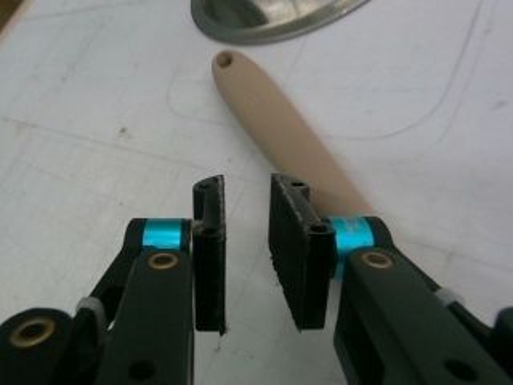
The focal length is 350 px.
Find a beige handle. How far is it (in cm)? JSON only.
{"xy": [270, 117], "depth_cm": 14.7}
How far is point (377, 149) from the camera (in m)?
0.127
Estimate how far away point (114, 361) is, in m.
0.046
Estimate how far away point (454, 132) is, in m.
0.116
